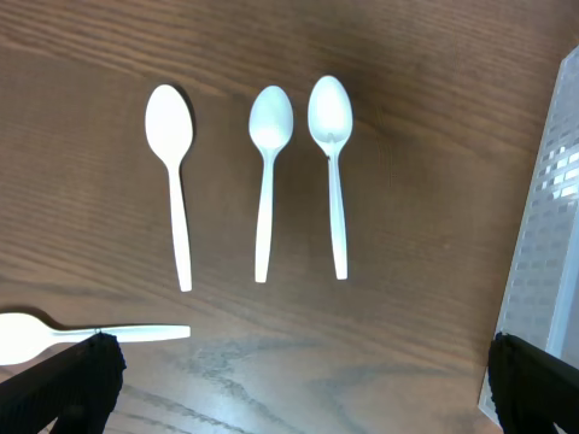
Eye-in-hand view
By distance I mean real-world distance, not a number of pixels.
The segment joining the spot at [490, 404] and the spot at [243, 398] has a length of 190 mm.
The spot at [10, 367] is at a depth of 308 mm.
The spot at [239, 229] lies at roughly 325 mm from the camera.
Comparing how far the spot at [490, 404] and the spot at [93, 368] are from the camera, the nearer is the spot at [93, 368].
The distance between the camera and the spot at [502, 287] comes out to 319 mm.
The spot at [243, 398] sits 305 mm from the camera.
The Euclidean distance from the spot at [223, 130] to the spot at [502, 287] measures 269 mm.
